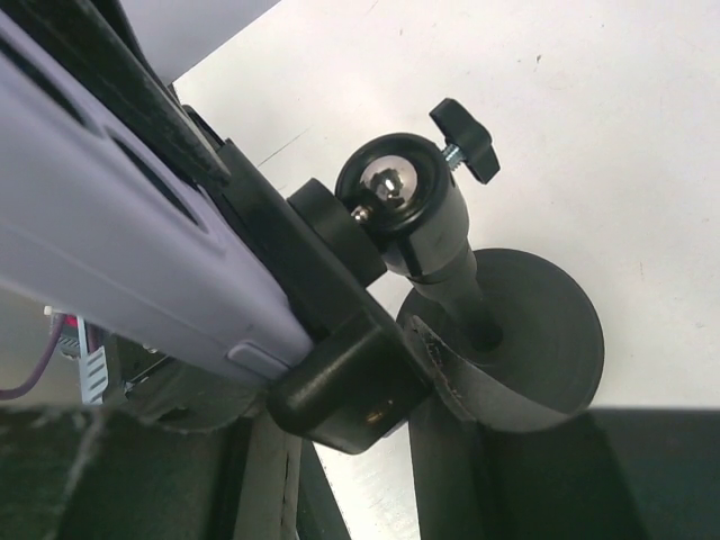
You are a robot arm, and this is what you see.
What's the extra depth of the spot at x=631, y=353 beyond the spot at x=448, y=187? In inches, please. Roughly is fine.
5 inches
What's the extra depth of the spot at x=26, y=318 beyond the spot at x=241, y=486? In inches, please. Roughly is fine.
14 inches
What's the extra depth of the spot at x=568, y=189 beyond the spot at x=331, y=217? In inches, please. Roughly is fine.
7 inches
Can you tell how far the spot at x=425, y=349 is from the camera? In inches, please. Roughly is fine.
4 inches
